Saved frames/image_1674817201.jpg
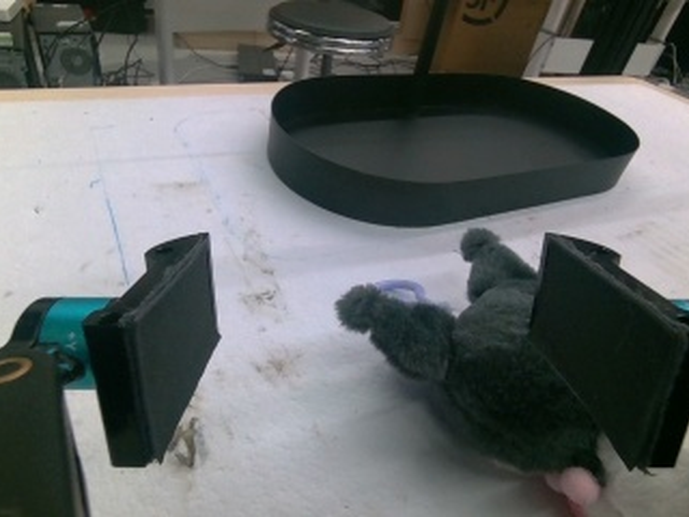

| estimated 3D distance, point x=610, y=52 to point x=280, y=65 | 1343 mm. |
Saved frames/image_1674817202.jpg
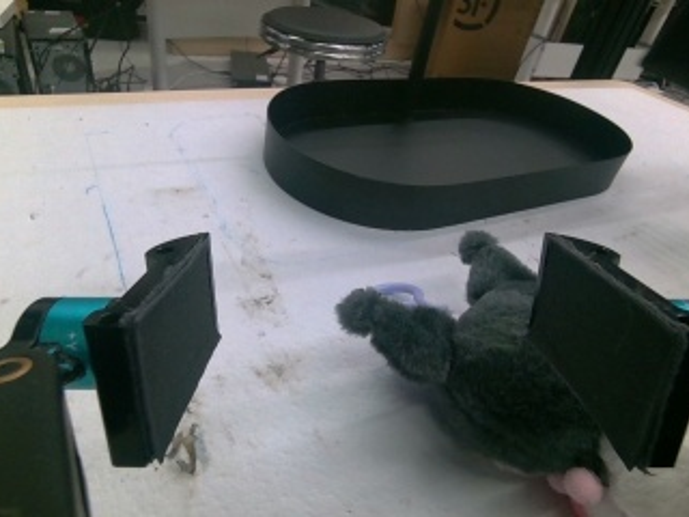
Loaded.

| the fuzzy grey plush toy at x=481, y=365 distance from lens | 146 mm. |
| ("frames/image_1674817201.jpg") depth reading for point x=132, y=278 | 204 mm. |
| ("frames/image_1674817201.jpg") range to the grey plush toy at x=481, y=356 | 147 mm. |
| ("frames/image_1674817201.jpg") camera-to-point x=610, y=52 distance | 1330 mm. |
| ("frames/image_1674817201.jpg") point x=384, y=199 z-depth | 256 mm. |
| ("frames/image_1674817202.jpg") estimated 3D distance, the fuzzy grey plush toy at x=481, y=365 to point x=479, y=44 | 2512 mm. |
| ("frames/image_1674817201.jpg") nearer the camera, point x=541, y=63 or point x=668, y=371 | Point x=668, y=371. |
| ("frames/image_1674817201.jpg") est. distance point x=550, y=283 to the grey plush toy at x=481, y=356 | 51 mm. |
